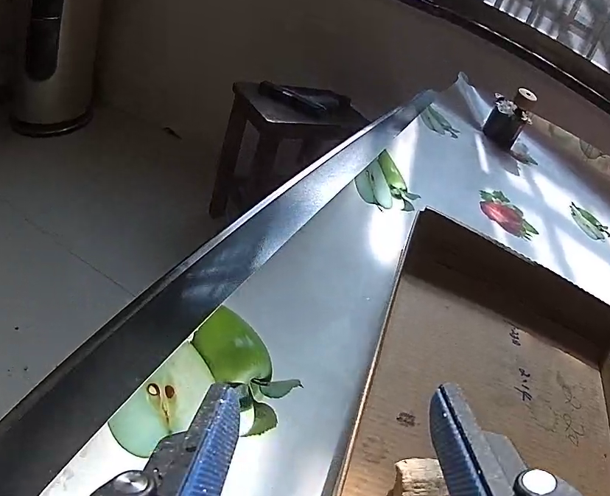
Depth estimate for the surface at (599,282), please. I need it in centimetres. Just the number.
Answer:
41.9
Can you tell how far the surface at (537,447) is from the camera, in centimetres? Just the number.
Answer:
22.8
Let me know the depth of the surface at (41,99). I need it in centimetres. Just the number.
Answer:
150.3
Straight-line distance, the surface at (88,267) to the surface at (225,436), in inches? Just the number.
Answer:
48.8
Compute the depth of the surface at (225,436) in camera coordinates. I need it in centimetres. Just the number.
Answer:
10.5
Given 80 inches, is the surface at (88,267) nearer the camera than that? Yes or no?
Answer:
Yes.
